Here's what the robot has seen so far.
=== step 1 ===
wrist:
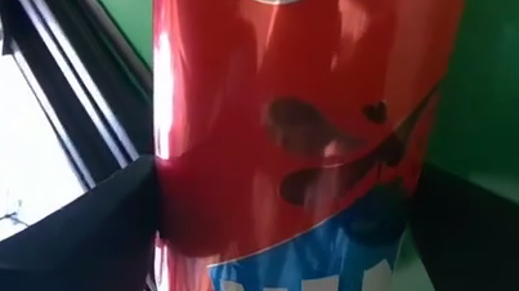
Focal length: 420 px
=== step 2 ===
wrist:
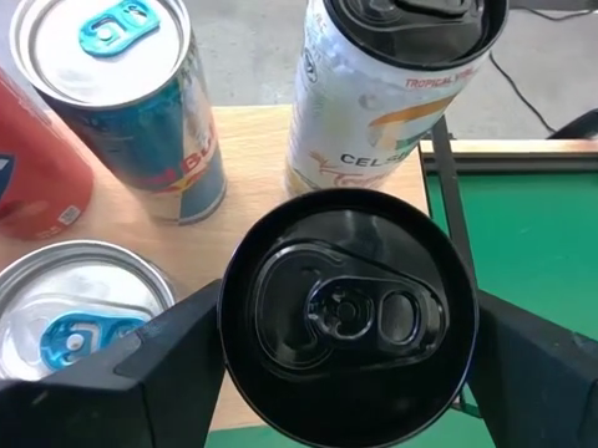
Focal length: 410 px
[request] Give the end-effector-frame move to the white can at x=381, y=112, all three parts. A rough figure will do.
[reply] Right: 0.01 metres / up: 0.05 metres / forward: 0.03 metres.
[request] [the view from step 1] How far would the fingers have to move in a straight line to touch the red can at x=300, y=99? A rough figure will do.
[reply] Roughly 0.05 metres.
